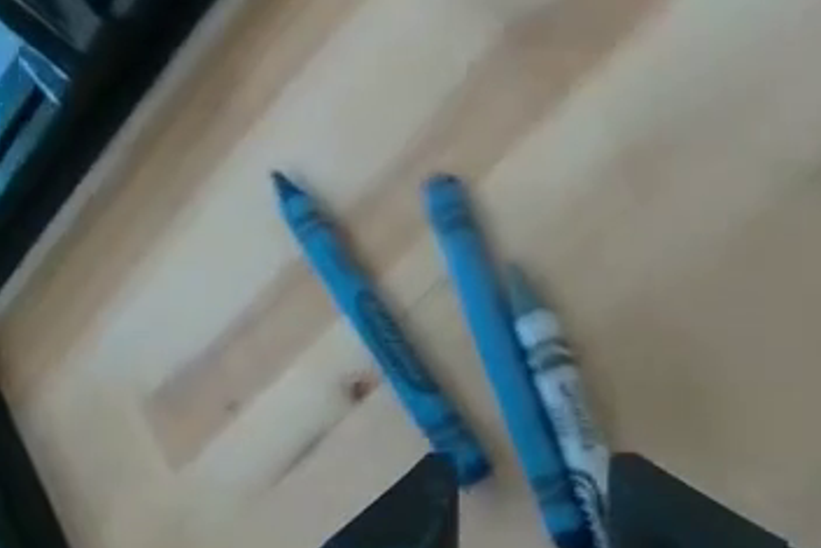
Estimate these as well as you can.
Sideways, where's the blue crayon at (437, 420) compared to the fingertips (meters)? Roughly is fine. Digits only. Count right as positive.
-0.02

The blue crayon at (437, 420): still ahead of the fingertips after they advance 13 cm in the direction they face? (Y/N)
N

